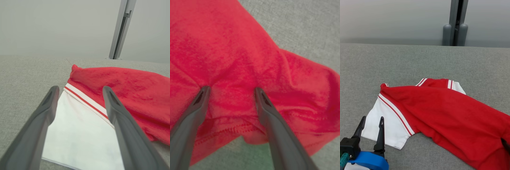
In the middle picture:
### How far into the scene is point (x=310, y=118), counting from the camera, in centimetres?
about 11.3 centimetres

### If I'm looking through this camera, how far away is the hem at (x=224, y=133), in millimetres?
about 92 millimetres

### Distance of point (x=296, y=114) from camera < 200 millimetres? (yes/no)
yes

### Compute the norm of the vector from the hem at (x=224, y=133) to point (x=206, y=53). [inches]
about 2.7 inches

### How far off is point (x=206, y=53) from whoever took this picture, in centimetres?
about 9.1 centimetres

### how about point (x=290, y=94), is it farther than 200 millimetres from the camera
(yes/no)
no

